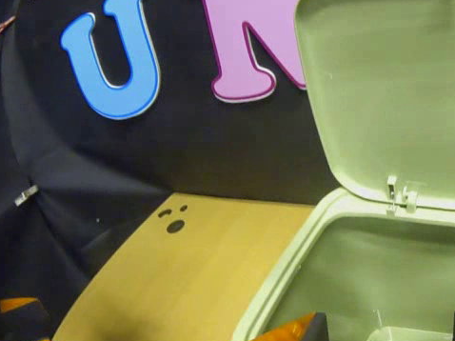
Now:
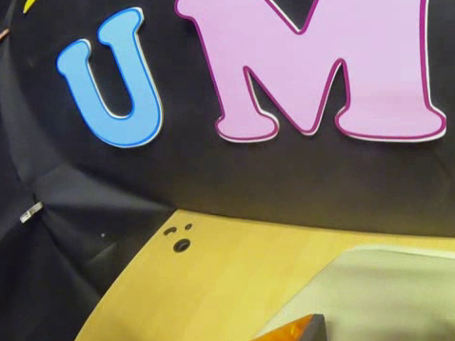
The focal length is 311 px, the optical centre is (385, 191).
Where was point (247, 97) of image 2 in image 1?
[245, 54]
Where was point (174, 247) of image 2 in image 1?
[168, 228]
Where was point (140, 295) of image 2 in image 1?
[129, 277]
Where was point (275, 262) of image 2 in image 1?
[270, 240]
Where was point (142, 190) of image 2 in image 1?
[138, 172]
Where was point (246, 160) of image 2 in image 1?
[242, 127]
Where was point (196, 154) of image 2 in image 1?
[192, 126]
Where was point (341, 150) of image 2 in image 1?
hidden
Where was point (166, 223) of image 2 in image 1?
[161, 206]
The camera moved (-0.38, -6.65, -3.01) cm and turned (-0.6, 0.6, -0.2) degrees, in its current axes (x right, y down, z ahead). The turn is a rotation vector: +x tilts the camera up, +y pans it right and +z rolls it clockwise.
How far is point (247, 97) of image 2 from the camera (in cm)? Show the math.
Same point in image 1: (245, 54)
Lens distortion: too large to triangulate
Estimated depth ≈ 38.1 cm
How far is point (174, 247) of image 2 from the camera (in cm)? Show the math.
Same point in image 1: (168, 228)
Lens distortion: too large to triangulate
Estimated depth ≈ 66.3 cm
